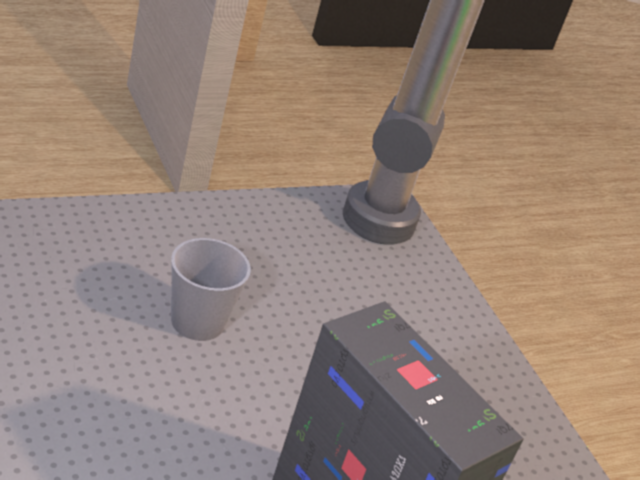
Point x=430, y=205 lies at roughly 2.90m from the camera.
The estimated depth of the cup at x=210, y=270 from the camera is 1.17m.
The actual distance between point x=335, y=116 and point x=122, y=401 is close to 2.15m.
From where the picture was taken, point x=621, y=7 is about 4.28m away.
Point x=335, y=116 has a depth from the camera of 3.14m.
